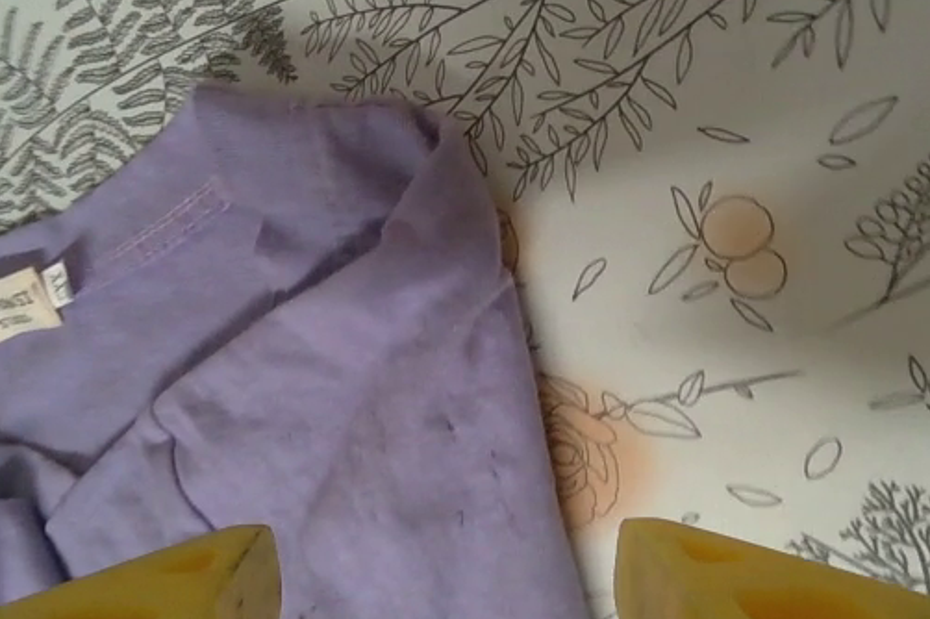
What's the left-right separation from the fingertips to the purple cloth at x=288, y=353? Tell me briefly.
33 millimetres left.

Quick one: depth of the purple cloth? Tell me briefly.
Depth: 153 millimetres.

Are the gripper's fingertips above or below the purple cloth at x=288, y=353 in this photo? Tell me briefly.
In the photo, the gripper's fingertips are below the purple cloth at x=288, y=353.

